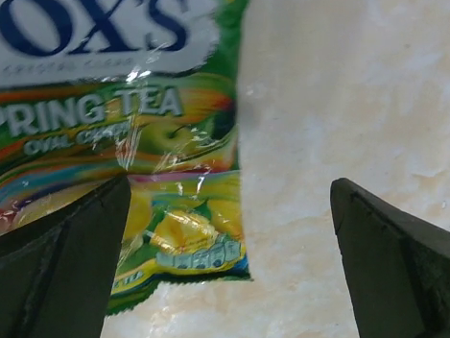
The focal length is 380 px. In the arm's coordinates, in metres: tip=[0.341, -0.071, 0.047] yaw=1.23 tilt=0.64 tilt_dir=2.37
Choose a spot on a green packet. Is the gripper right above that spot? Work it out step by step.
Green packet: pixel (79, 121)
Spot straight below the gripper: (222, 178)
Gap right in the image ≈ -0.053 m
Gap up in the image ≈ 0.031 m
Image right, in the arm's axes = (cos(yaw), sin(yaw)) = (cos(1.23), sin(1.23)) = (0.334, 0.942)
Image up, in the arm's axes = (-sin(yaw), cos(yaw)) = (-0.942, 0.334)
Move = gap right × image right + gap up × image up = -0.053 × (0.334, 0.942) + 0.031 × (-0.942, 0.334) = (-0.047, -0.040) m
Goal = tip + move = (0.341, -0.071) + (-0.047, -0.040) = (0.294, -0.111) m
Distance to move = √((-0.047)² + (-0.040)²) = 0.062 m
Lined up (within 0.02 m)? 0.062 ≥ 0.02, so no
